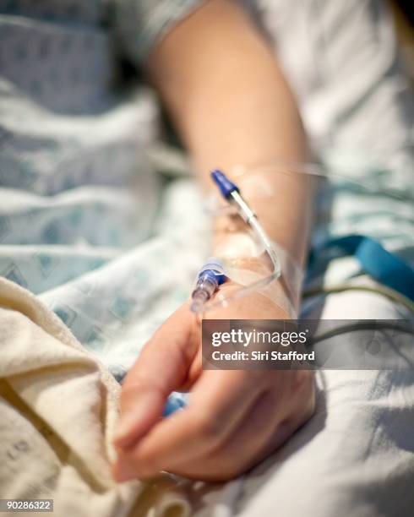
> how far away is the iv catheter at (214,264) from the camera in this shot
Roughly is fine.
37 cm
> The spot at pixel (344,341) and the spot at pixel (109,220): how much farther off is the second one? Roughly is fine.
8 cm
> From this vantage point, how far off is the spot at pixel (362,326)? Roughly is fine.
39 cm
> Estimate the distance that separates the iv catheter at (214,264) and the spot at pixel (344,341). Roughly is fine.
8 cm
